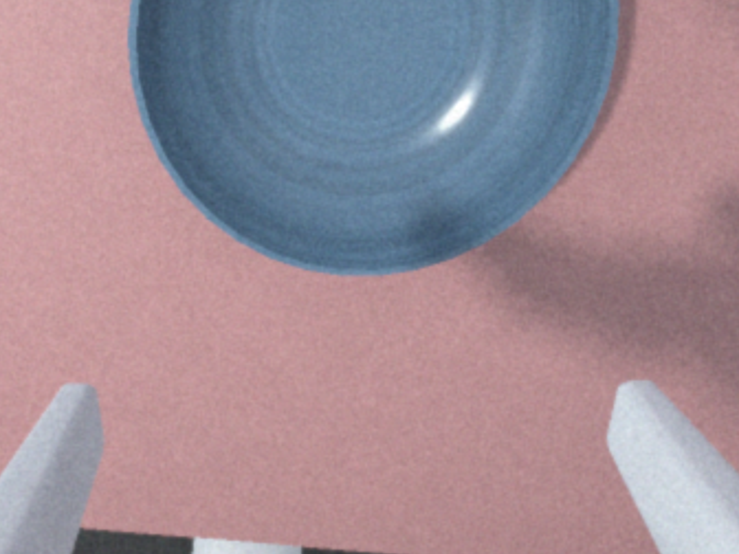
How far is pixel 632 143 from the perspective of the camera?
37.3cm

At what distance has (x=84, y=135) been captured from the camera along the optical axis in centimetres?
34.3

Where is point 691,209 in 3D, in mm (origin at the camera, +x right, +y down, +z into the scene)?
(152, -32, 393)

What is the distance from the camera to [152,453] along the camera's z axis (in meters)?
0.43

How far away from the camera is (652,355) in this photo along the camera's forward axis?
43.4cm

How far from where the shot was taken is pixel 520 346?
1.385 feet

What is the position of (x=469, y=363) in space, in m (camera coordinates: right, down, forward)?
(0.052, 0.046, 0.424)

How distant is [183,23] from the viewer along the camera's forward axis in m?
0.30

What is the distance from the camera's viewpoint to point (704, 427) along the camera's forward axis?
1.518ft

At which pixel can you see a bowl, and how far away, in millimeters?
(372, 25), 330 millimeters

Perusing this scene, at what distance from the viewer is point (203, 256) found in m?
0.38
